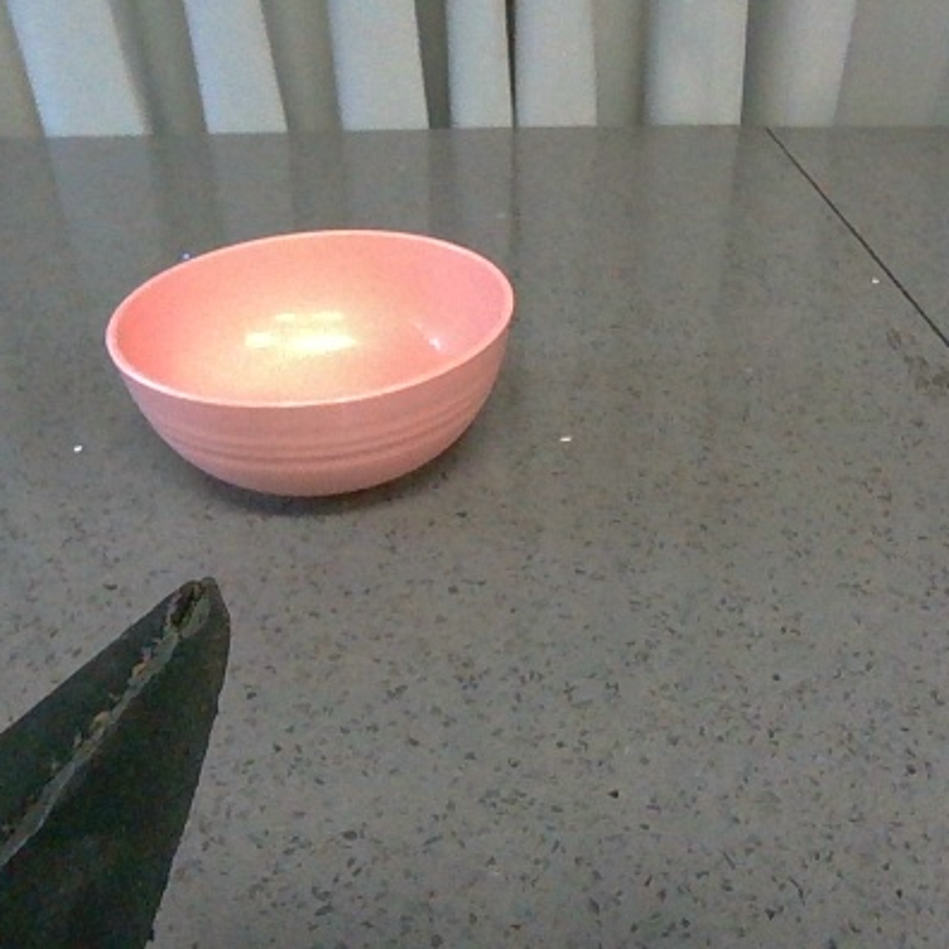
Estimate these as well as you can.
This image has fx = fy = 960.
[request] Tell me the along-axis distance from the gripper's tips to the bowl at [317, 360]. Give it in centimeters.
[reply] 26.5 centimeters
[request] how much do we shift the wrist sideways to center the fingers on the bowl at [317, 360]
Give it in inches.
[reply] left: 3.4 inches
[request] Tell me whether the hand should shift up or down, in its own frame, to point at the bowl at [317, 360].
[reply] down
